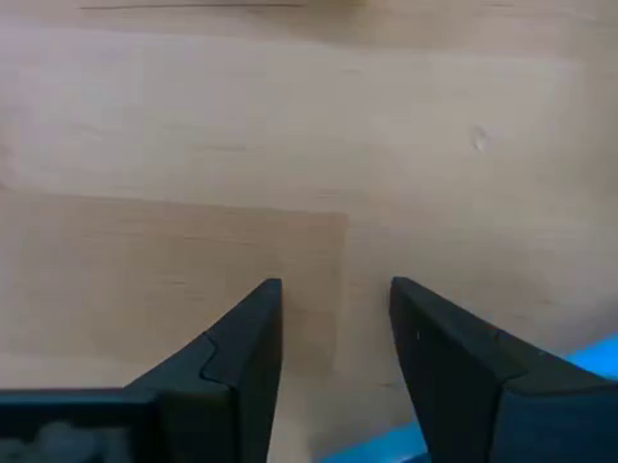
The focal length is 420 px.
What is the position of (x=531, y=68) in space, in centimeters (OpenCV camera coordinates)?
(5.8, -4.3, 11.0)

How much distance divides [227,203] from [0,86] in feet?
0.223

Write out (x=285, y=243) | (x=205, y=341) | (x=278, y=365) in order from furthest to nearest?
(x=285, y=243) → (x=278, y=365) → (x=205, y=341)

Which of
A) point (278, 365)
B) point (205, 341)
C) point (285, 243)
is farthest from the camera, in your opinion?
point (285, 243)

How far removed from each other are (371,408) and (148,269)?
72 mm

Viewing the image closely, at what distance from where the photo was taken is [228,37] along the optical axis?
0.357 ft

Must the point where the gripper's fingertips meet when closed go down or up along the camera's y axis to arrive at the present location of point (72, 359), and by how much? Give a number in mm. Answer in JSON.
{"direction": "down", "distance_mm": 18}

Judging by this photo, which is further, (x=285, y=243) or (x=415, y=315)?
(x=285, y=243)

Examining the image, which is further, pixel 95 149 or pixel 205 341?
pixel 95 149

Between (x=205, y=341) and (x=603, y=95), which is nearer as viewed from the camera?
(x=205, y=341)

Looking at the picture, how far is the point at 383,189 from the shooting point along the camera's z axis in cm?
11.2

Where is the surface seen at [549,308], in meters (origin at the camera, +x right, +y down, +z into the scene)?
(0.065, 0.021, 0.114)

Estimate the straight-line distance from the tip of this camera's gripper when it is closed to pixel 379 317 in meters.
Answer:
0.012

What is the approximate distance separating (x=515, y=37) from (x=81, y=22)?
0.374 ft

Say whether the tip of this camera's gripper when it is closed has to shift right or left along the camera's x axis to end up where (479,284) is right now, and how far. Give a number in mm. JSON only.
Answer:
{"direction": "right", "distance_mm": 37}

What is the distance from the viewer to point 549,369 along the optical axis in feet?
0.207

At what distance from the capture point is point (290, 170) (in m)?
0.111

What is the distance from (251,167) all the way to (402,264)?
4.8cm

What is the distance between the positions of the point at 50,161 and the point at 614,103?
15.1 cm

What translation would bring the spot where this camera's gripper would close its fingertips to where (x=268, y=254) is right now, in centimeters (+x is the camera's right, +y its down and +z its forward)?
(-2.0, -1.2, 0.3)

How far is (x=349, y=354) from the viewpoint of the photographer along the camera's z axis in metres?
0.114

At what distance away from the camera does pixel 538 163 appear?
0.111 meters

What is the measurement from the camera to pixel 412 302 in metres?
0.091

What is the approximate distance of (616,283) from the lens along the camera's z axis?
0.113 meters

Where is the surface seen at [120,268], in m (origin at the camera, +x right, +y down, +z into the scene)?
(-0.051, 0.010, 0.113)

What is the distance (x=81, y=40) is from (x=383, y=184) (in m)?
0.088

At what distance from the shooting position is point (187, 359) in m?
0.063
